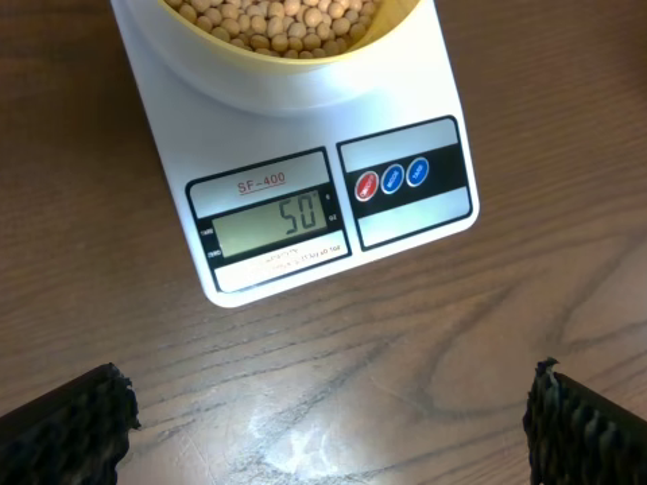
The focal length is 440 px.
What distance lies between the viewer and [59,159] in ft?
0.665

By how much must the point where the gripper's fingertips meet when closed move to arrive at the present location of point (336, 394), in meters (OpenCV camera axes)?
(0.005, 0.048, 0.141)

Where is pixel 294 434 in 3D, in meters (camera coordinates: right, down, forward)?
(-0.015, 0.101, 0.231)

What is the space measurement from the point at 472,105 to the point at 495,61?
3.2 centimetres

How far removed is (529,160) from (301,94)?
0.505 ft

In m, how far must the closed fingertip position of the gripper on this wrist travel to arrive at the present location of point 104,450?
0.048

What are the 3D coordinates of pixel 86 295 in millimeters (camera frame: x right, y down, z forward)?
(-110, 25, 206)

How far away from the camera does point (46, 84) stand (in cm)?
20.1

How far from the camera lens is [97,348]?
0.207m

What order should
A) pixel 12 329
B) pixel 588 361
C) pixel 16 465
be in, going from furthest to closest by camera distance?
pixel 588 361
pixel 12 329
pixel 16 465

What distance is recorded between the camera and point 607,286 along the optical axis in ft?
0.918

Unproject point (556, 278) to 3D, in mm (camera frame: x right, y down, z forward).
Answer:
(146, 22, 270)

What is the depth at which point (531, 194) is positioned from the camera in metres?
0.265

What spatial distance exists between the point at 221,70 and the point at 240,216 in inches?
2.48

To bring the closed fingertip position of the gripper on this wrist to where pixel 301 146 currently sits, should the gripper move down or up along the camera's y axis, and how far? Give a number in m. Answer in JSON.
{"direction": "up", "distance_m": 0.079}

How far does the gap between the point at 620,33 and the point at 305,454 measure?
328 millimetres

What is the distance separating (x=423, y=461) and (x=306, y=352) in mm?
97

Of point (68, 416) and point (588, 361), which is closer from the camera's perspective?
point (68, 416)

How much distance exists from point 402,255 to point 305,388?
0.293ft

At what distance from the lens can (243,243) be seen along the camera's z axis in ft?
0.673

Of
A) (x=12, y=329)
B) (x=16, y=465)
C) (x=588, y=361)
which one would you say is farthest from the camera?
(x=588, y=361)

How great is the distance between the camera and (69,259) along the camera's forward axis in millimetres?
204

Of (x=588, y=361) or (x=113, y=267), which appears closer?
(x=113, y=267)

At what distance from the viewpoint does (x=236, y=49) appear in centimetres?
14.8

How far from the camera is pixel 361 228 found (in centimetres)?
22.0

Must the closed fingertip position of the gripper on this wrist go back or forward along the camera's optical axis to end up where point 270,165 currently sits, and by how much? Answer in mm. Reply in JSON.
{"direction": "forward", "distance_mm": 109}

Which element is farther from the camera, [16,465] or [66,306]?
[66,306]
